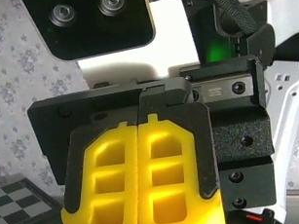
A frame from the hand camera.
The range from the camera to the surface at 228,134 is 6.4 inches.
The camera's distance to the surface at 201,71 comes out to 6.5 inches.
The distance between the lens and the surface at 6,90 is 31.7 inches.
For the surface at 199,4 versus the surface at 297,179, the deeper object is the surface at 297,179.
Of the two, the surface at 39,102 and the surface at 259,37, the farther is the surface at 259,37.
Between the surface at 39,102 and the surface at 6,90, the distance is 27.4 inches.
The distance separating the surface at 201,71 and the surface at 228,134 is roughly 1.2 inches.
